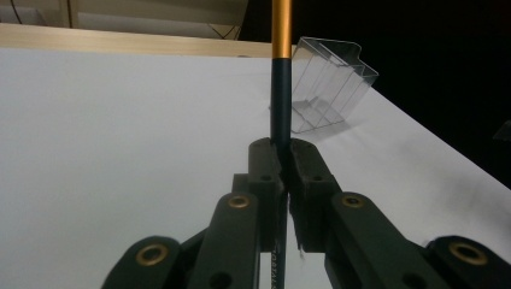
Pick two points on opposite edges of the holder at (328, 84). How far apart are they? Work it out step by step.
Actual size ≈ 11.3 cm
Opposite edges: (335, 40), (335, 123)
Apparent size = 123 - 40 = 83 px
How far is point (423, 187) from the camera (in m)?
0.35
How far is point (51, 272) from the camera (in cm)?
14.4
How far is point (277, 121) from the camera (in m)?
0.09
